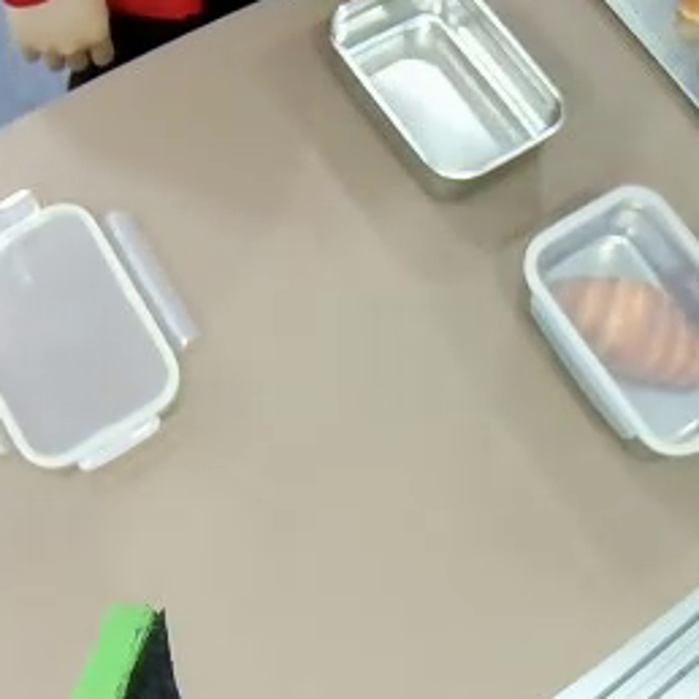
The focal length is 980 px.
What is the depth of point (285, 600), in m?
0.65
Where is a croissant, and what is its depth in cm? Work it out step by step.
Pixel: (638, 329)
Opposite edges: (585, 279), (693, 386)
Size in pixels = √((693 − 585)² + (386 − 279)²) = 152 px
Physical size ≈ 11.7 cm
Depth = focal length × physical size / size in pixels = 980 × 11.7 / 152 = 75.4 cm
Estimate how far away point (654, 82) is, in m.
0.83
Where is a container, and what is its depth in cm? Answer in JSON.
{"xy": [624, 234], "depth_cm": 75.9}
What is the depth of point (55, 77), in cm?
170.5
